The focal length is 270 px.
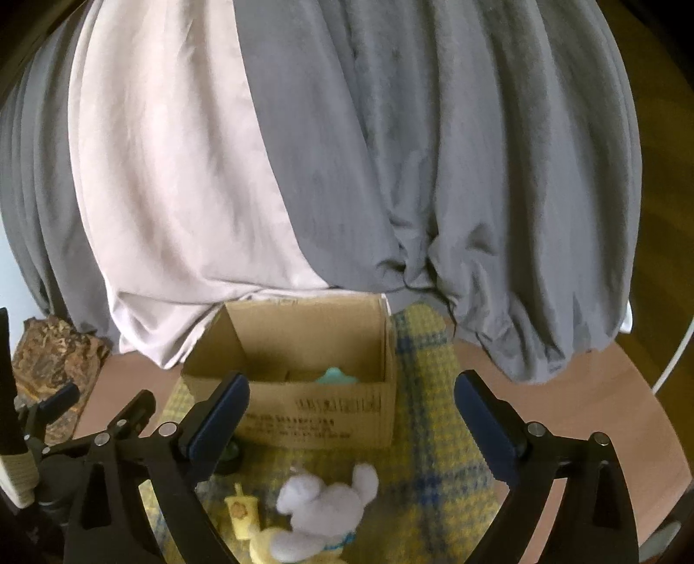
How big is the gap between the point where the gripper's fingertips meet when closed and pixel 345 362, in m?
0.293

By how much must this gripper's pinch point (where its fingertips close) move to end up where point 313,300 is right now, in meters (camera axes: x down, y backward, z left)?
(-0.033, -0.232, 0.052)

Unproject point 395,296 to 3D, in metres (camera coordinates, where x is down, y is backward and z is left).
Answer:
(-0.004, -0.554, -0.092)

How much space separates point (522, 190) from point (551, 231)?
0.359 feet

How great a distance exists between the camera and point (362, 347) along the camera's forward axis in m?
0.395

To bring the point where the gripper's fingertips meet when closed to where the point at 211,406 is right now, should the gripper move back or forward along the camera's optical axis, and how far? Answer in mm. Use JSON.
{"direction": "back", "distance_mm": 52}

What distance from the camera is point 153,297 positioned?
396 millimetres

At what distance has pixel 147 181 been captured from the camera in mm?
335

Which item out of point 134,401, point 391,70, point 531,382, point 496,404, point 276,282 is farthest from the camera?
point 276,282

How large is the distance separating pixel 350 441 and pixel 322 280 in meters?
0.339

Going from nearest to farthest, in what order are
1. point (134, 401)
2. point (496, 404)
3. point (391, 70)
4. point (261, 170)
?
1. point (496, 404)
2. point (134, 401)
3. point (391, 70)
4. point (261, 170)

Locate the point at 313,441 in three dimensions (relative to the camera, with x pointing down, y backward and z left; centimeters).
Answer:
(17.8, -29.8, 4.7)

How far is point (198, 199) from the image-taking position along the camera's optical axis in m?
0.361

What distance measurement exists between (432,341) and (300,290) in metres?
0.281

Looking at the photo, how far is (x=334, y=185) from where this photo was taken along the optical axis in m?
0.373

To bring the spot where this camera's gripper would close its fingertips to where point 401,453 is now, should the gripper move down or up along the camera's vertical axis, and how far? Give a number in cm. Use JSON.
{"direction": "down", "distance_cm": 16.8}

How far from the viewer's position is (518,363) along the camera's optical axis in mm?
384

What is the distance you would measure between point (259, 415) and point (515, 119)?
0.552m

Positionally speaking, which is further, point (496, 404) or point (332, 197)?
point (332, 197)

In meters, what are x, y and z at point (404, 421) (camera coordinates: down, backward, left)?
(0.175, -0.350, -0.077)

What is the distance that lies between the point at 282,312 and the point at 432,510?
329 millimetres

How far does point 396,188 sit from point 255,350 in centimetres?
34.9

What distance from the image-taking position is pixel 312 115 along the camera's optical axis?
313mm

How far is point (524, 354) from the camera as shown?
15.00 inches

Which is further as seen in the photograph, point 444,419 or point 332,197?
point 332,197

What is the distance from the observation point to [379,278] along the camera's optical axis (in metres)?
0.493

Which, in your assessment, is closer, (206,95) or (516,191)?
(206,95)
